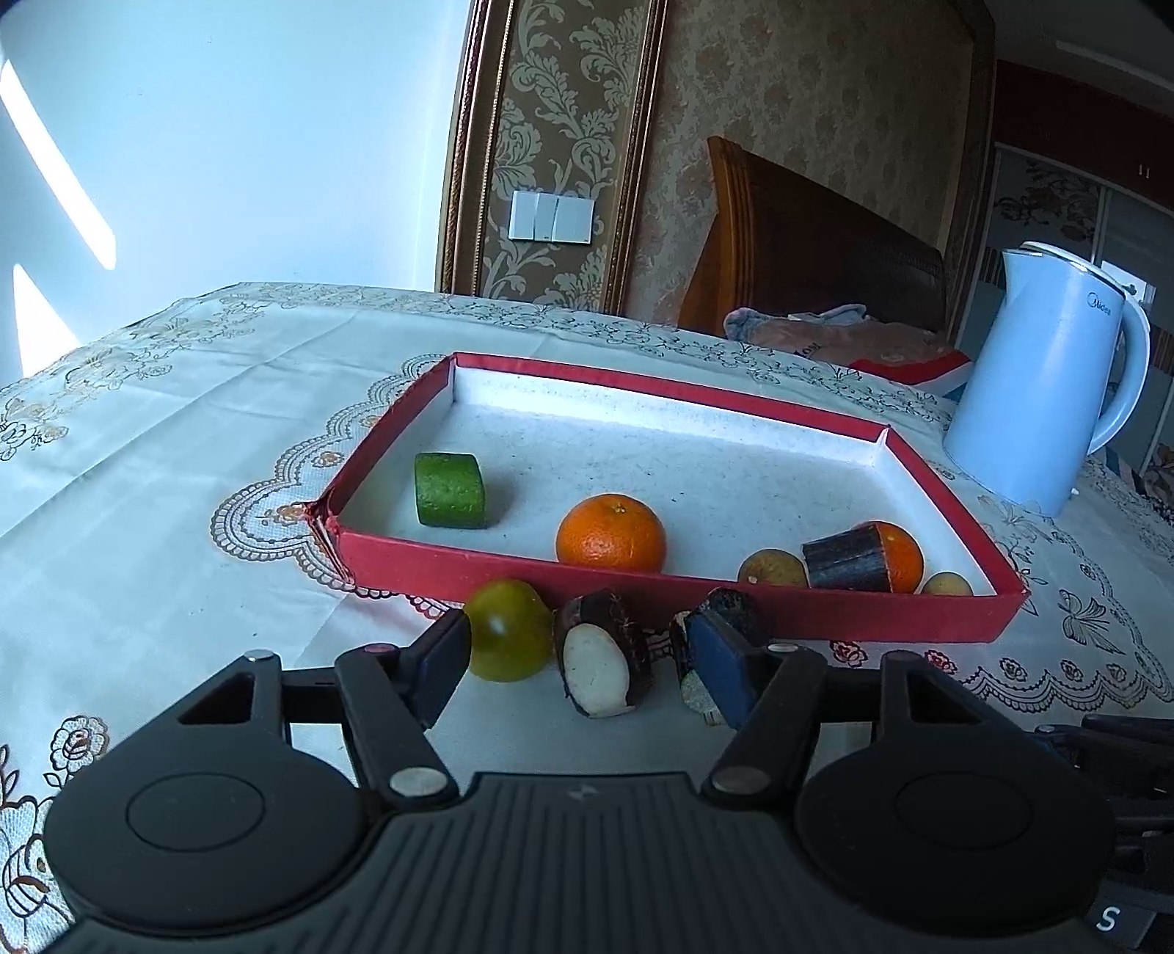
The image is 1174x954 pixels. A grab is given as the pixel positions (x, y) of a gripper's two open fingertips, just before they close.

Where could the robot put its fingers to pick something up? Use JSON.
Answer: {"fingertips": [[384, 529], [509, 504]]}

